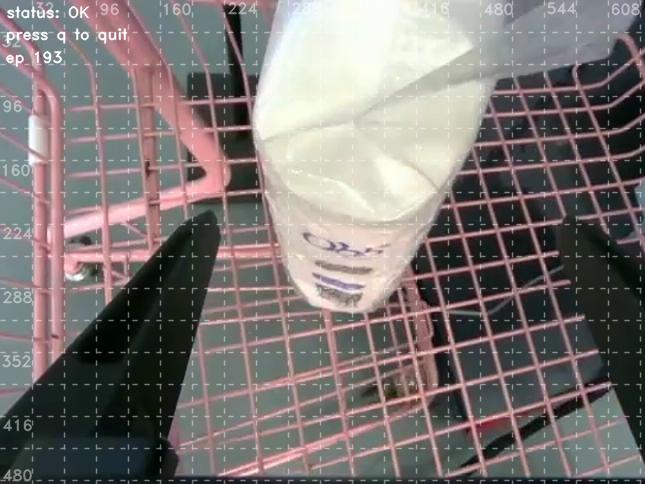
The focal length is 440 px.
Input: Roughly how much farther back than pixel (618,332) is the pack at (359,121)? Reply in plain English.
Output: Estimated 3.7 centimetres.
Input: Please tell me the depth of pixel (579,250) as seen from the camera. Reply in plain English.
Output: Estimated at 11.0 centimetres.
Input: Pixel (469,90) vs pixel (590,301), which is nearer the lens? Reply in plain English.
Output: The nearer one is pixel (590,301).
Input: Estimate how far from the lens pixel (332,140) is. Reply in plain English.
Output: About 13.2 centimetres from the camera.
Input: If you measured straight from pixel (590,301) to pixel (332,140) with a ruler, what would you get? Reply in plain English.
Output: Looks like 8.3 centimetres.
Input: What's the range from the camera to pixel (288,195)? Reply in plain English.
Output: About 14.3 centimetres.
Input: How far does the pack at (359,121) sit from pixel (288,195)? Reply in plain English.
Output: Best guess: 3.3 centimetres.
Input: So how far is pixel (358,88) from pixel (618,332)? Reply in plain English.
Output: Close to 9.3 centimetres.
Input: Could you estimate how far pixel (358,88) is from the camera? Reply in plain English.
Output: Depth: 12.8 centimetres.
